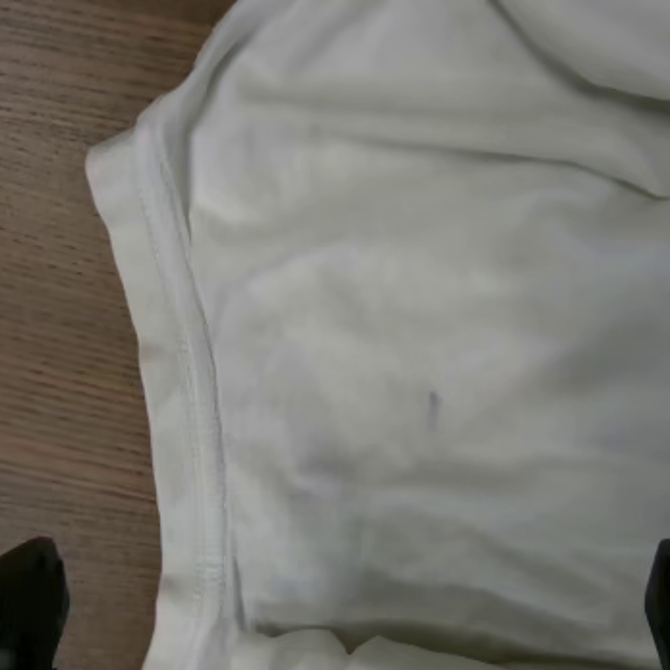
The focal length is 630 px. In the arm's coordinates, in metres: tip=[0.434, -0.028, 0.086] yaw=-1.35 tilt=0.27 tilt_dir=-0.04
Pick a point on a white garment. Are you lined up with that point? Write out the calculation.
White garment: at (547, 244)
Where the gripper would land: (335, 400)
Error right in the image ≈ 0.062 m
Error up in the image ≈ 0.048 m
Image right, in the arm's axes = (cos(yaw), sin(yaw)) = (cos(-1.35), sin(-1.35)) = (0.219, -0.976)
Image up, in the arm's axes = (-sin(yaw), cos(yaw)) = (0.976, 0.219)
Move = error right × image right + error up × image up = 0.062 × (0.219, -0.976) + 0.048 × (0.976, 0.219) = (0.060, -0.050) m
Target = tip + move = (0.434, -0.028) + (0.060, -0.050) = (0.494, -0.078) m
Distance to move = √(0.060² + (-0.050)²) = 0.078 m
Lined up (within 0.02 m)? 0.078 ≥ 0.02, so no
